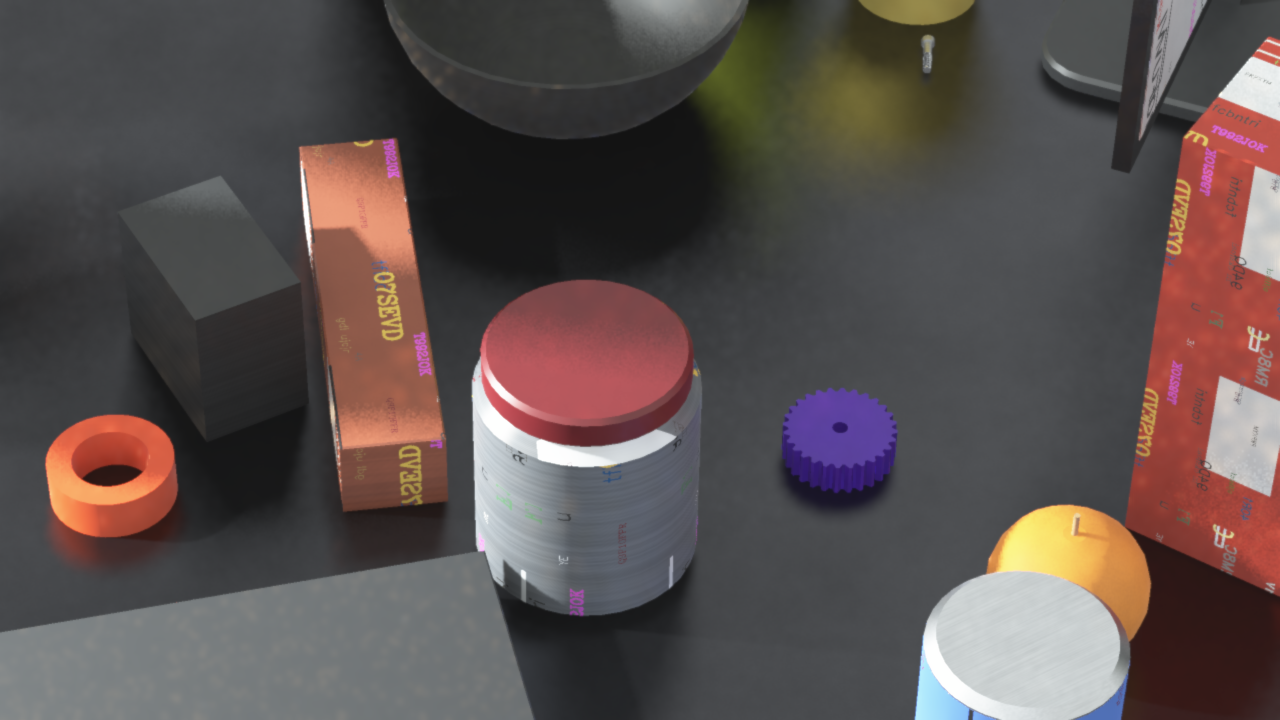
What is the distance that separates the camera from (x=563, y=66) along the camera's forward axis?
1710mm

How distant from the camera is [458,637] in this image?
4.645ft

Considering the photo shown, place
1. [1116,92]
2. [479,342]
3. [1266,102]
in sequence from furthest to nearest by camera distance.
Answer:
[1116,92]
[479,342]
[1266,102]

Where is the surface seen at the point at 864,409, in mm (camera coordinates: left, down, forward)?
(-94, 21, 1530)

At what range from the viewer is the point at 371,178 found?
159.8 cm

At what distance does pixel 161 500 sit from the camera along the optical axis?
58.76 inches

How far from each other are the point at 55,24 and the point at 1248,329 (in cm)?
62.9

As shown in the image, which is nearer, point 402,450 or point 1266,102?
point 1266,102

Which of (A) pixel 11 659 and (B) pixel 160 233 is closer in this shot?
(A) pixel 11 659

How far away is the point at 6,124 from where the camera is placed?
5.512 feet

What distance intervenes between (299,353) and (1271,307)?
1.338 feet

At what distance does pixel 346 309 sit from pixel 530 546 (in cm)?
16.0

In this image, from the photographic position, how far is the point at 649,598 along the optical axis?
4.789ft

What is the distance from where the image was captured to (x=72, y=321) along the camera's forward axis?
158.4 cm

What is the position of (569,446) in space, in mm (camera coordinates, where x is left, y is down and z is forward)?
(27, 33, 1397)

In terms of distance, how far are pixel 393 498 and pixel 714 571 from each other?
13.6 centimetres

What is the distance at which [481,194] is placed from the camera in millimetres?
1649

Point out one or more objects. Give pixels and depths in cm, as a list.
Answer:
- bolt (927,52): 172.0 cm
